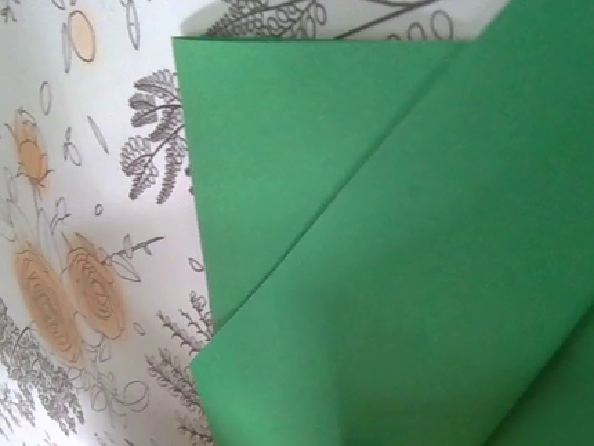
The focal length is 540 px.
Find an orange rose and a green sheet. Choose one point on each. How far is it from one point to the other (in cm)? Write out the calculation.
Orange rose: pixel (44, 297), depth ≈ 17.0 cm
Green sheet: pixel (391, 338), depth ≈ 7.5 cm
Offset across the image ≈ 10.1 cm
Depth offset = 17.0 - 7.5 = 9.5 cm
Total distance = √(offset across the image² + depth offset²) = √(10.1² + 9.5²) = 13.9 cm
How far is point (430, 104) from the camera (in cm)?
6.0
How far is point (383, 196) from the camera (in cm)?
6.8
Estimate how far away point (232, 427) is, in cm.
11.3
